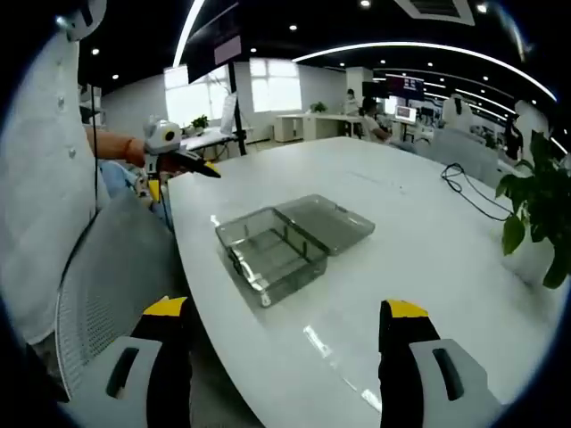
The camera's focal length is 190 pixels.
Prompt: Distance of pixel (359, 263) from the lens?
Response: ~28.2 cm

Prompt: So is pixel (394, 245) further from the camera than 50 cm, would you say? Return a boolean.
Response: false

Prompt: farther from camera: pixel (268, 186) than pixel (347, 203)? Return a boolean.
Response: true

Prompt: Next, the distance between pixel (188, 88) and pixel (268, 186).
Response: ~500.0 cm

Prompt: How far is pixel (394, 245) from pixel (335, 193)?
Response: ~23.1 cm

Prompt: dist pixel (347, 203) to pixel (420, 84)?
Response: ~268.5 cm

